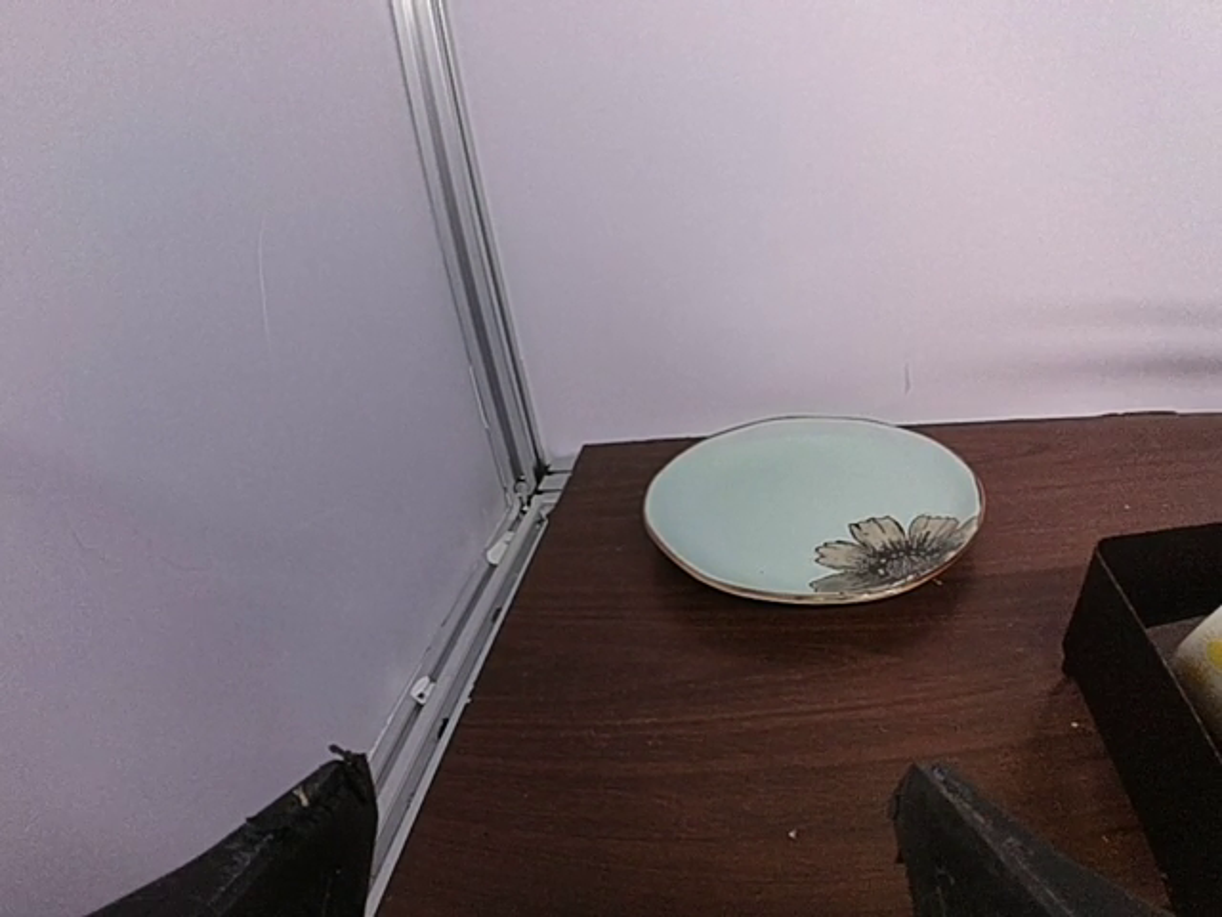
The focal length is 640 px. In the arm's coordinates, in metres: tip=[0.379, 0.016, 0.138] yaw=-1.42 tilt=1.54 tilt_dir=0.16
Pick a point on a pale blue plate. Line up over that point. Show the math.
Pale blue plate: pixel (808, 511)
Spot straight below the gripper: below the image
Offset right in the image: about 0.084 m
Offset up in the image: about 0.261 m
Image right, in the arm's axes = (cos(yaw), sin(yaw)) = (cos(-1.42), sin(-1.42)) = (0.150, -0.989)
Image up, in the arm's axes = (-sin(yaw), cos(yaw)) = (0.989, 0.150)
Move = offset right * image right + offset up * image up = 0.084 * (0.150, -0.989) + 0.261 * (0.989, 0.150) = (0.271, -0.044) m
Target = tip + move = (0.379, 0.016) + (0.271, -0.044) = (0.650, -0.028) m
Distance to move = sqrt(0.271^2 + (-0.044)^2) = 0.275 m
Lined up before the move (within 0.02 m)? 0.275 >= 0.02, so no
